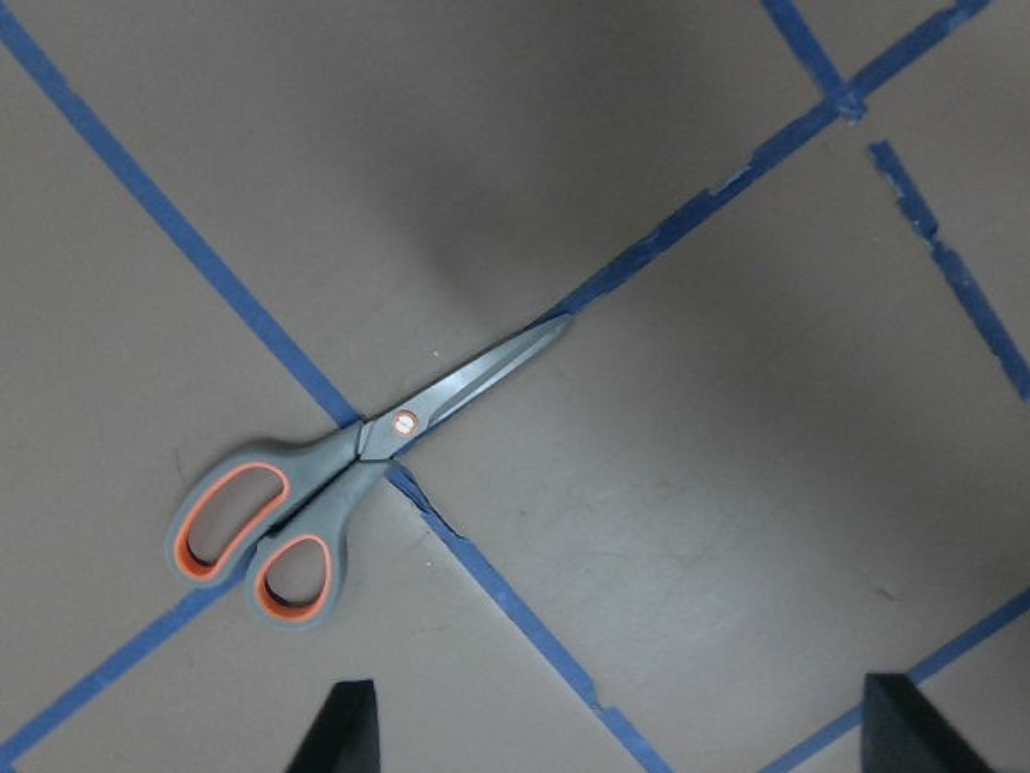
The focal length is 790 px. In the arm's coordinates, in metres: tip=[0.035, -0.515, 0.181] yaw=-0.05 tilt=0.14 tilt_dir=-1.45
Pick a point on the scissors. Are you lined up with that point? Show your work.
Scissors: at (280, 501)
Spot straight below the gripper: (570, 442)
Error right in the picture ≈ -0.126 m
Error up in the picture ≈ -0.022 m
Picture right, in the arm's axes = (cos(yaw), sin(yaw)) = (cos(-0.05), sin(-0.05)) = (0.999, -0.050)
Picture up, in the arm's axes = (-sin(yaw), cos(yaw)) = (0.050, 0.999)
Move = error right × picture right + error up × picture up = -0.126 × (0.999, -0.050) + (-0.022) × (0.050, 0.999) = (-0.127, -0.016) m
New position = tip + move = (0.035, -0.515) + (-0.127, -0.016) = (-0.092, -0.531) m
Distance to move = √((-0.127)² + (-0.016)²) = 0.128 m
Lined up (within 0.02 m)? 0.128 ≥ 0.02, so no
